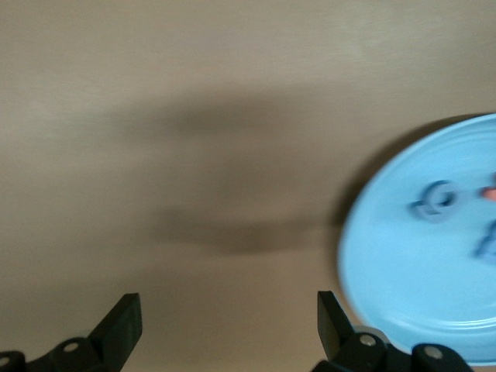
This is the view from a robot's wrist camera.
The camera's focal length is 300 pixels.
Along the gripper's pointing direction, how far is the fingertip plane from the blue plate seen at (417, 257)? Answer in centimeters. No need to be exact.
7 centimeters
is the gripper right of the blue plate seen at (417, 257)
no
